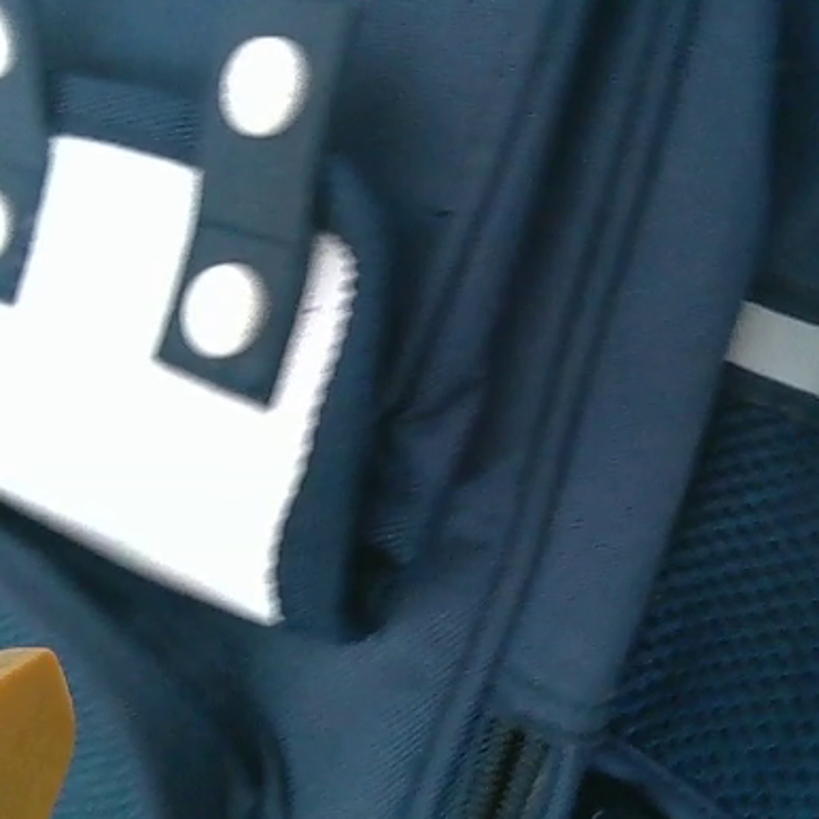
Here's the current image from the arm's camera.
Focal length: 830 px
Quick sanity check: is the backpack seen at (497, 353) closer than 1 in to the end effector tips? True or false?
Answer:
false
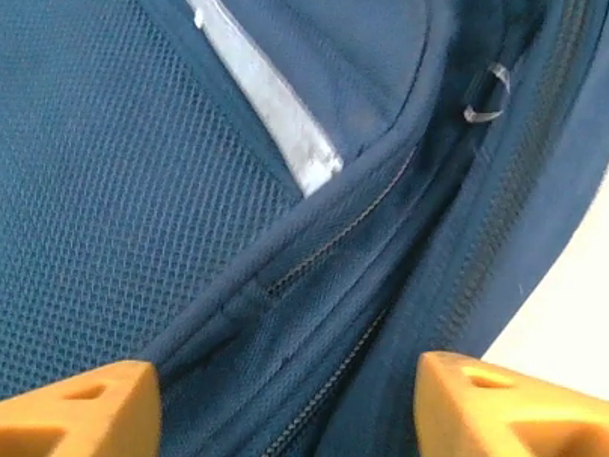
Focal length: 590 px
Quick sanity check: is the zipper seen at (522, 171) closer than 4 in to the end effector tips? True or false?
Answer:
true
